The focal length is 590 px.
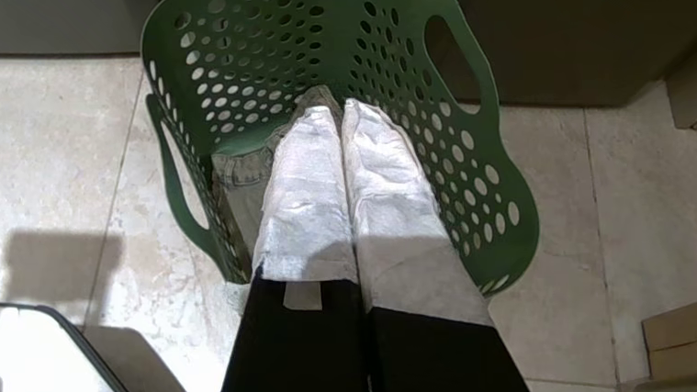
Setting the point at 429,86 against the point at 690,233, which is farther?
the point at 690,233

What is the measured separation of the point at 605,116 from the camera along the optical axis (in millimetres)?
922

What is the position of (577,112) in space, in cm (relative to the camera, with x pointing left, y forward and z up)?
(-34.4, 92.2, 12.9)

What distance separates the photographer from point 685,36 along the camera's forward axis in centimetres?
73.1

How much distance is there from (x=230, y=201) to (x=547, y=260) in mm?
438

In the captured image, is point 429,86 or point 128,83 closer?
point 429,86

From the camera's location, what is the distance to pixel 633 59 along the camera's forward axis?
0.780 metres

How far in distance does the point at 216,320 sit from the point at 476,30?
1.586ft

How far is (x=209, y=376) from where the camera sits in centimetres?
72.5

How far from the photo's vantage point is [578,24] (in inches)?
27.71

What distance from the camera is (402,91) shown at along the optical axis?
640mm

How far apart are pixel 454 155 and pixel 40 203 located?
1.835 feet

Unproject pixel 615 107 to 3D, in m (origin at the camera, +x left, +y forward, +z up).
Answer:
(-0.404, 0.928, 0.136)

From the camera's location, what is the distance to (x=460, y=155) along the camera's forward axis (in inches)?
22.84

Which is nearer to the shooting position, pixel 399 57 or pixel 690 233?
pixel 399 57

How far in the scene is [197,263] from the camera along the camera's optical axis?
2.526 ft

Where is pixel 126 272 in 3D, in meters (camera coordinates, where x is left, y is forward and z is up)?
(0.291, 0.752, -0.099)

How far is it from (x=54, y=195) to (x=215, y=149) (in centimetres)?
23.1

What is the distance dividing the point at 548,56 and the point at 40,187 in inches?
27.81

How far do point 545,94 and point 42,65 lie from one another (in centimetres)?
75.4

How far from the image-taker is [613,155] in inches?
35.42
